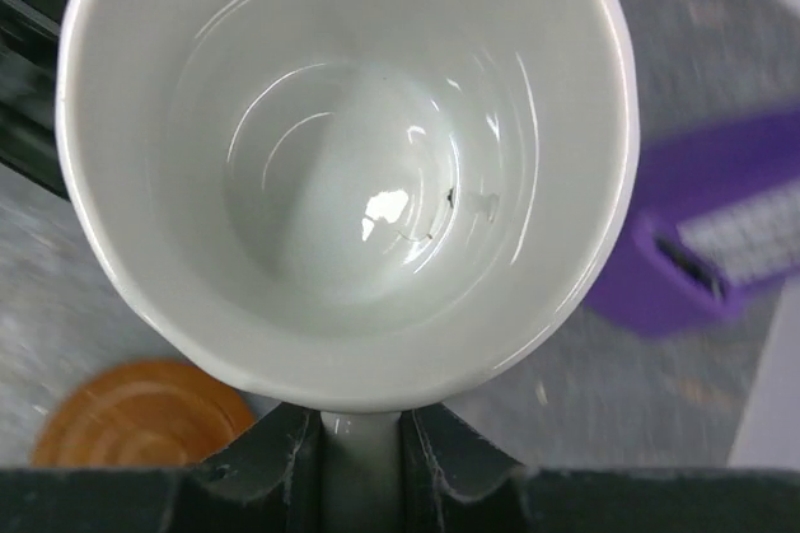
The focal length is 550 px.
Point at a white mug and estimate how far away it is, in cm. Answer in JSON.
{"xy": [347, 162], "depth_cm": 12.1}
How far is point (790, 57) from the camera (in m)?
0.43
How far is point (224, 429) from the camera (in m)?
0.28
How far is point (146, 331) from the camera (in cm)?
28.6
